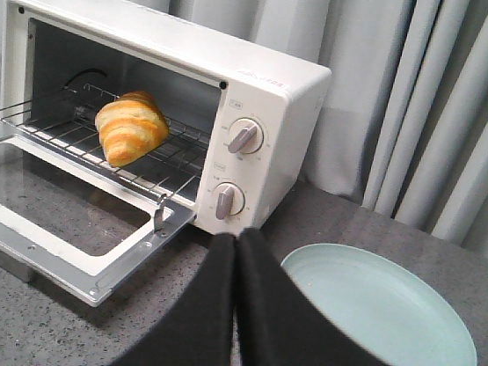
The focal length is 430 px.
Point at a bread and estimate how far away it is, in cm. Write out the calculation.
Pixel: (132, 128)
Edges: (100, 144), (159, 110)
Span in pixels = √((159 - 100)² + (144 - 110)²) = 68 px
True span ≈ 8.0 cm
Distance from the camera = focal length × true span / span in pixels = 430 × 8.0 / 68 = 50.6 cm
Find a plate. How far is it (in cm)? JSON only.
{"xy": [376, 304], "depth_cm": 48.2}
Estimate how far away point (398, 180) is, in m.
0.69
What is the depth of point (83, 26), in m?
0.48
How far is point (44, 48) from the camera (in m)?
0.56
